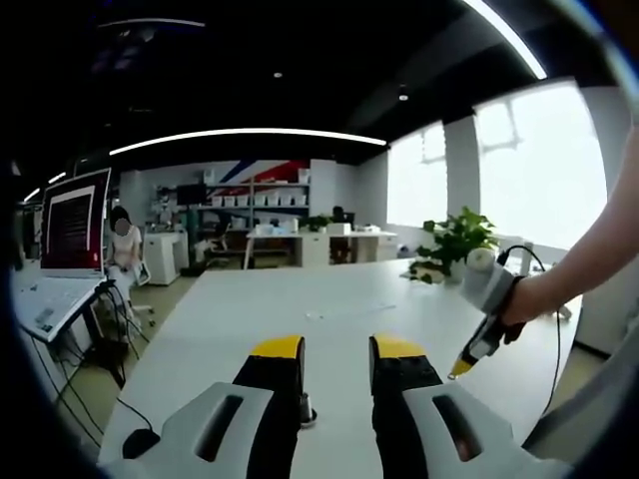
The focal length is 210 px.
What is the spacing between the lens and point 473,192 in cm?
224.9

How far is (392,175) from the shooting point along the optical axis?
4380 mm

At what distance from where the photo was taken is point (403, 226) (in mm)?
4061

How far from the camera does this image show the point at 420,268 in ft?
2.926

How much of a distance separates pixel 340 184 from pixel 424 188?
120.79 inches

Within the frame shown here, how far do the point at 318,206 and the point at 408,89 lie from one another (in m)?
4.092

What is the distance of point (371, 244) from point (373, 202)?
1941 millimetres

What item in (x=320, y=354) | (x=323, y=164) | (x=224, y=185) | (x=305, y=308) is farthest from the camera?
(x=323, y=164)

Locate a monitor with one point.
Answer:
(72, 220)

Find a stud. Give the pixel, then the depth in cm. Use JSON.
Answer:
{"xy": [305, 409], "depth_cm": 21.6}

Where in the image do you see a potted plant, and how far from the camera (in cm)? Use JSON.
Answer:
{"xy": [454, 244], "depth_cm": 83.4}

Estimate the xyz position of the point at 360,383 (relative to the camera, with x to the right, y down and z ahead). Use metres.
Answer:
(0.049, 0.252, 0.318)

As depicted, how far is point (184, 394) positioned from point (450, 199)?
128.96 inches

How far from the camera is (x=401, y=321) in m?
0.555

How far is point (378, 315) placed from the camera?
0.595 meters

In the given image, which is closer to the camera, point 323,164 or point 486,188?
point 486,188

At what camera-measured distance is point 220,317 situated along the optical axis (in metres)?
0.531

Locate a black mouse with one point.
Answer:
(140,442)

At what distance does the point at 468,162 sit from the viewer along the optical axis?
2.260m

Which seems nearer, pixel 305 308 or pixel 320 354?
pixel 320 354

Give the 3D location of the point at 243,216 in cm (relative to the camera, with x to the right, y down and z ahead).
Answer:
(-243.9, -73.7, 530.7)
